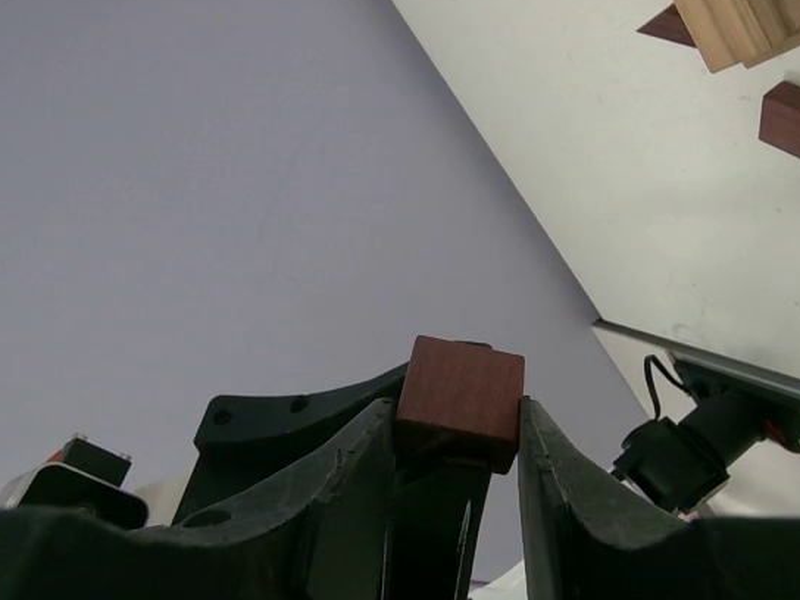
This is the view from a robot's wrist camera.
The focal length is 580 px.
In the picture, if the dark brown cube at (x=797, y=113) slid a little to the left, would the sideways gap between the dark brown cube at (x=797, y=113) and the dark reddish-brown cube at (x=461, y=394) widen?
No.

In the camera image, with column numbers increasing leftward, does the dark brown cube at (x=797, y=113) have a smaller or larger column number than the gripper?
Smaller.

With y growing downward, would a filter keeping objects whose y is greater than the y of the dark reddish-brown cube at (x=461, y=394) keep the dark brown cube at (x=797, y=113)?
No.

